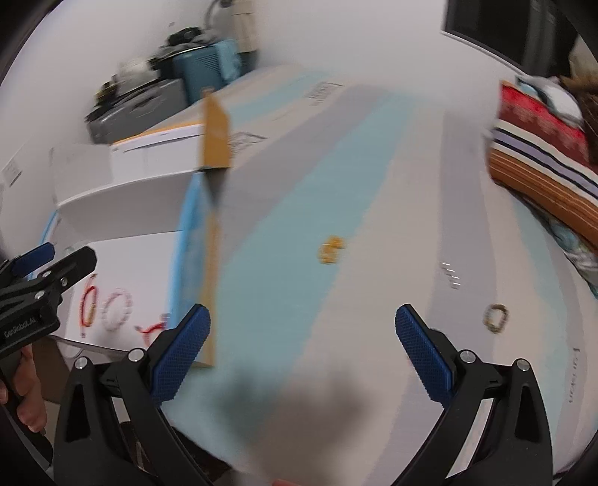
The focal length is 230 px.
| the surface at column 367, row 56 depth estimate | 0.800 m |
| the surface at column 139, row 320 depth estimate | 0.262 m |
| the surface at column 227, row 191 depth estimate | 0.426 m |
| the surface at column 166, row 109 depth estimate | 0.747 m |
